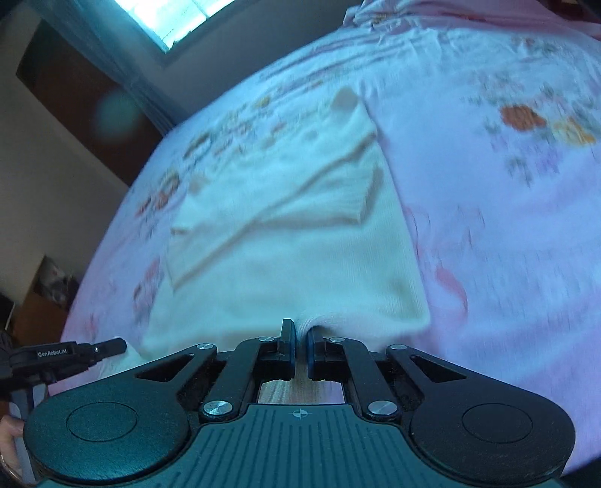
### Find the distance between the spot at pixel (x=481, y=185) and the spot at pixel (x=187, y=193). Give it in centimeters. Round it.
53

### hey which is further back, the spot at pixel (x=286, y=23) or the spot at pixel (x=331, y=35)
spot at pixel (x=286, y=23)

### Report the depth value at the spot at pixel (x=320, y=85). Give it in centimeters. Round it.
55

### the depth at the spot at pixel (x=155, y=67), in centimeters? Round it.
161

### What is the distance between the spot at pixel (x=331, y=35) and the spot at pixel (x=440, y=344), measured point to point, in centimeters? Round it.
125

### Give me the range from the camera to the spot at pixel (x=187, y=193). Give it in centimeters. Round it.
55

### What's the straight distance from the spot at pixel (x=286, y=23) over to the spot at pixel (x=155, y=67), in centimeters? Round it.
107

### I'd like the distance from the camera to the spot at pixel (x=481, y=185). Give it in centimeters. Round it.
22

